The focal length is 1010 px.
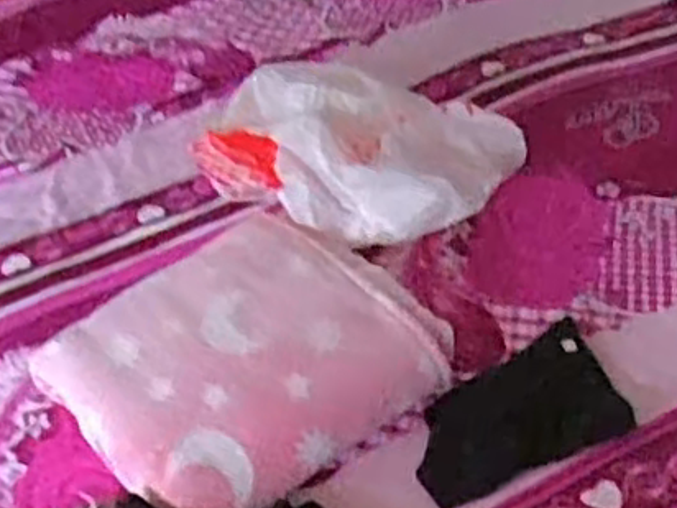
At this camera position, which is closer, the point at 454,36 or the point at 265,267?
the point at 265,267

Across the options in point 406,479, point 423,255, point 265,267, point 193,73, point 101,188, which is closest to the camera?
point 406,479

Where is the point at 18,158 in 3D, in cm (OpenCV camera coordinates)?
(-50.8, -15.2, 162.8)

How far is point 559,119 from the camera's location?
1.493 m

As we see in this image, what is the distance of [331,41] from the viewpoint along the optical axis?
1.798 meters

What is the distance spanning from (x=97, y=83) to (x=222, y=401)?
0.870 meters

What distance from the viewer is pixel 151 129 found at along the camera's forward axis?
1.606 m

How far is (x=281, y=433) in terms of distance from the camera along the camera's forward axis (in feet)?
3.437

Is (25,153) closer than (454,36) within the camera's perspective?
Yes

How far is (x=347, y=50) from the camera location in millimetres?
1795

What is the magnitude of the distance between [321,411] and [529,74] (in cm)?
77.4

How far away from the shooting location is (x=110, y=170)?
5.028 ft

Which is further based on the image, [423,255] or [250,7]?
[250,7]

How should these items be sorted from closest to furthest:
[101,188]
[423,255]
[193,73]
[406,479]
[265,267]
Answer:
1. [406,479]
2. [265,267]
3. [423,255]
4. [101,188]
5. [193,73]

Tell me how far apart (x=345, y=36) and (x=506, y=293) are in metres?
0.733

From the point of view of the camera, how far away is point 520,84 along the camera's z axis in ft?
5.242

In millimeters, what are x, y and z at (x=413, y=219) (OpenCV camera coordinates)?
(90, -41, 1207)

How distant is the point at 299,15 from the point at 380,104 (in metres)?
0.642

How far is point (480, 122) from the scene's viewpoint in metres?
1.281

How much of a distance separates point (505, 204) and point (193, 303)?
1.450ft

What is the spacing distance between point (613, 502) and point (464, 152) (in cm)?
46.9

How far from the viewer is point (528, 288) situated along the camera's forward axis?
1.231m

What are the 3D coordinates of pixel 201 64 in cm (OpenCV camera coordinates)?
(-23.9, -32.9, 177.1)
